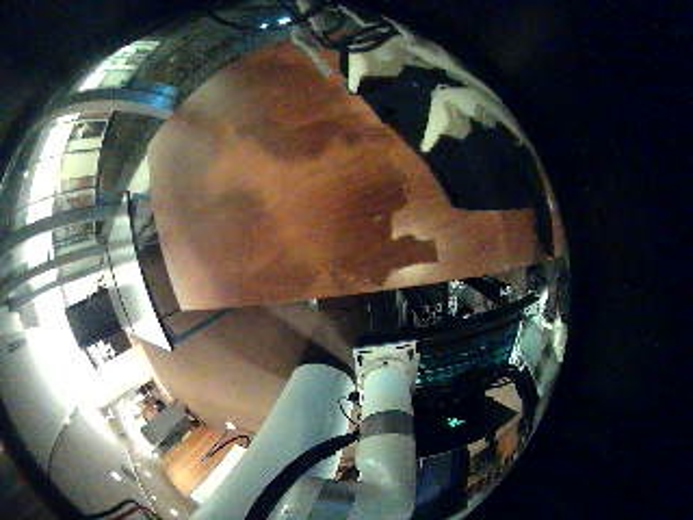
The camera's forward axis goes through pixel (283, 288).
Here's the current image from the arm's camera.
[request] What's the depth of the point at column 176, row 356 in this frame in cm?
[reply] I'd say 255.3 centimetres.
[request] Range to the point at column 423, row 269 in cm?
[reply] 17.8 centimetres from the camera.
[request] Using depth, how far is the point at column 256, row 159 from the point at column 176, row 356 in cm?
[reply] Estimated: 336.7 centimetres.
